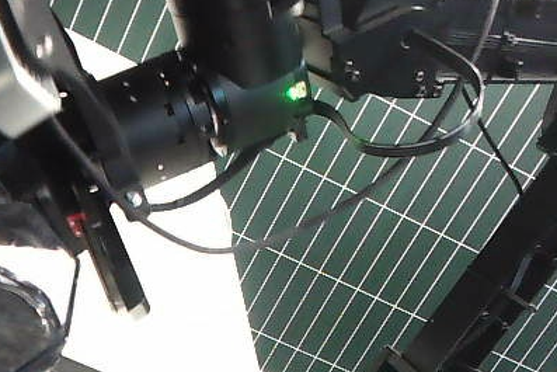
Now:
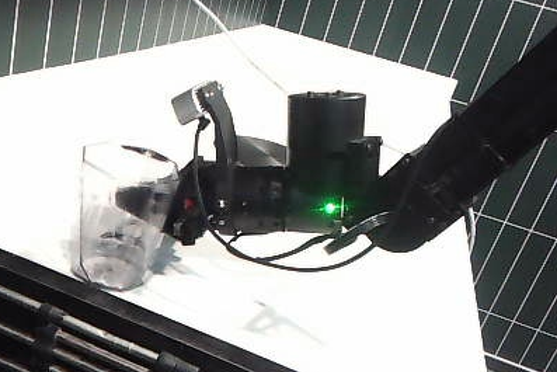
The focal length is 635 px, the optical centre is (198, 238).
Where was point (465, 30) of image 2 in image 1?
hidden
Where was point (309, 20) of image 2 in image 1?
[80, 17]
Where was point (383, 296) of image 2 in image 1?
[168, 298]
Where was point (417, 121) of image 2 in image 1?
hidden
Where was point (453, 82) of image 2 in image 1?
hidden
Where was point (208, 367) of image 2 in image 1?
hidden
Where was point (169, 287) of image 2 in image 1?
out of view
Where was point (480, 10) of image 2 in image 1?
hidden
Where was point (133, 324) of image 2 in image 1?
out of view
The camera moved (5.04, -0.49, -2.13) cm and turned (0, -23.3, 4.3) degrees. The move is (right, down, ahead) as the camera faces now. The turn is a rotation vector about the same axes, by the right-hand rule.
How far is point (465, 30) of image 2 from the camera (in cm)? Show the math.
Match in image 1: hidden, so can't triangulate
Depth by eye ≈ 175.2 cm
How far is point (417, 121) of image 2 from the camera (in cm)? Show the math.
Match in image 1: hidden, so can't triangulate
Depth by eye ≈ 139.4 cm
